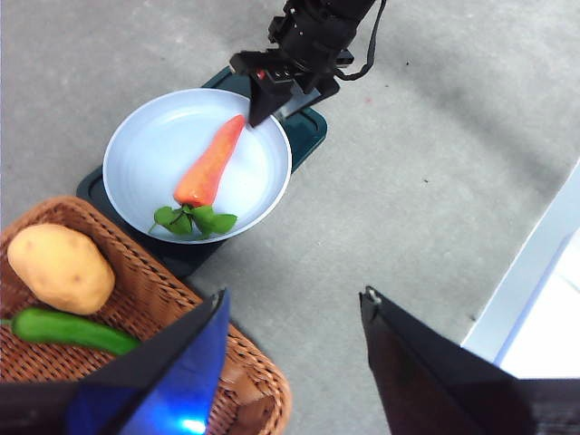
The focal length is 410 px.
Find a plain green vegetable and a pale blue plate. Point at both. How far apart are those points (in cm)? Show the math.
Plain green vegetable: pixel (72, 329), depth ≈ 35.4 cm
Pale blue plate: pixel (145, 146), depth ≈ 48.2 cm
Gap in the image plane ≈ 18.0 cm
Depth gap = 48.2 − 35.4 = 12.8 cm
Distance = √(gap in the image plane² + depth gap²) = √(18.0² + 12.8²) = 22.1 cm
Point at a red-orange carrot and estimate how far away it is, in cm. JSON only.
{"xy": [209, 164], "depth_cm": 44.0}
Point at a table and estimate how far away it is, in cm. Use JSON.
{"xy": [436, 164], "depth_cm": 50.7}
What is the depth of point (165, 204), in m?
0.45
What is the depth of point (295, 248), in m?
0.45
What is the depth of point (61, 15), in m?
0.58
